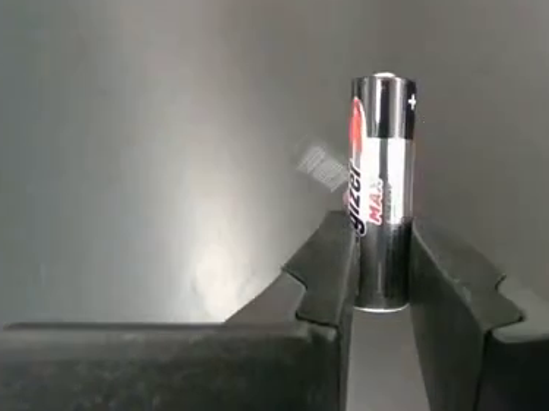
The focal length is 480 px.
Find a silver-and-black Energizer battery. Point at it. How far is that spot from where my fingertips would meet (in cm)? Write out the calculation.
Where the fingertips would meet: pixel (379, 240), depth ≈ 11.0 cm
Silver-and-black Energizer battery: pixel (384, 92), depth ≈ 10.6 cm
Forward = object depth − fingertip depth = 10.6 − 11.0 = -0.4 cm
Right of the fingertips ≈ 0.1 cm
Down from the fingertips ≈ -3.3 cm
Distance = √(forward² + right² + down²) = √((-0.4)² + 0.1² + (-3.3)²) = 3.3 cm
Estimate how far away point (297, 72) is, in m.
0.259
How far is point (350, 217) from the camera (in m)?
0.103
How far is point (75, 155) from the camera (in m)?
0.253
